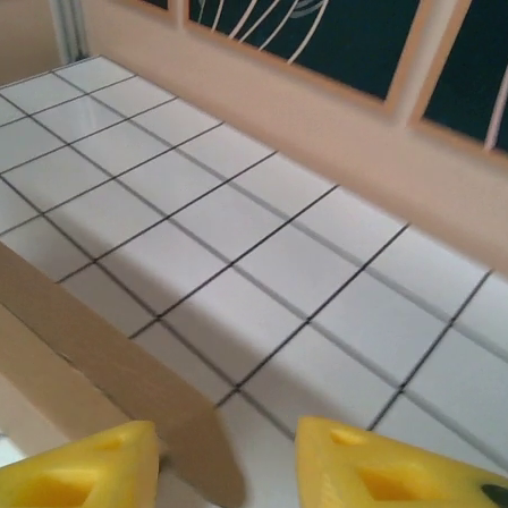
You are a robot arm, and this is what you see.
1. Is the gripper going to be short of the cardboard located at (48, 369) even after moving 10 cm in the direction it points?
A) Yes
B) No
B
2. Where's the cardboard located at (48, 369) relative to the claw, left or right?
A) right
B) left
B
